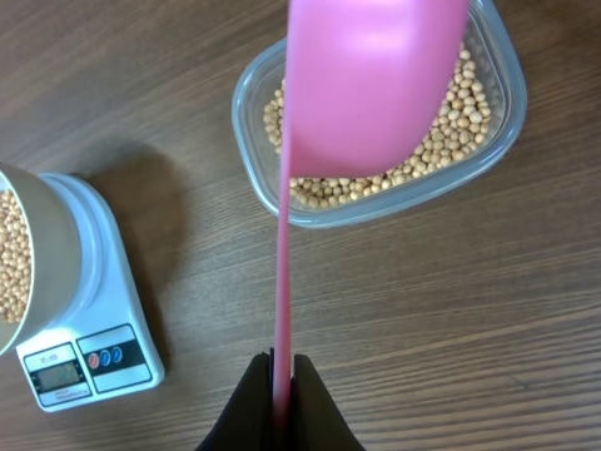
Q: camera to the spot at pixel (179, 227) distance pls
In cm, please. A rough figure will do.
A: About 35 centimetres from the camera.
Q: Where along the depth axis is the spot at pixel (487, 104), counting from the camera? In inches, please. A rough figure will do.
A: 10 inches.
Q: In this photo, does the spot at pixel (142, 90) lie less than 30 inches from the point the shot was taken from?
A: yes
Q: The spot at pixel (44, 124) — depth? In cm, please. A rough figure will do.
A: I'd say 40 centimetres.
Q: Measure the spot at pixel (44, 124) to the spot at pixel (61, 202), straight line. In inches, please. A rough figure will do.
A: It comes to 5 inches.
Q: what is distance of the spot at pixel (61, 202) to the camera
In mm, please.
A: Approximately 330 millimetres.
